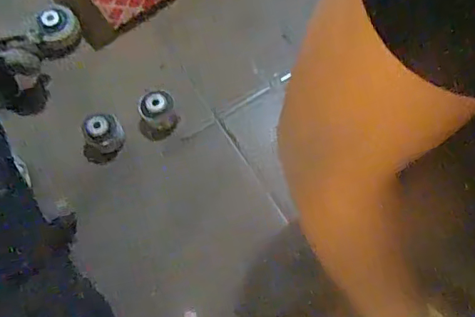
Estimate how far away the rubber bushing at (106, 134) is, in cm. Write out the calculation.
Edge pixels: (82, 134), (124, 134)
True size ≈ 5.3 cm
Size in pixels = 124 - 82 = 42 px
Focal length ≈ 480 px
Distance from the camera = focal length * true size / size in pixels = 480 * 5.3 / 42 = 60.6 cm
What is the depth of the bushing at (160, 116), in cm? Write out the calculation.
Edge pixels: (157, 90), (157, 140)
True size ≈ 6.5 cm
Size in pixels = 140 - 90 = 50 px
Distance from the camera = focal length * true size / size in pixels = 480 * 6.5 / 50 = 62.4 cm
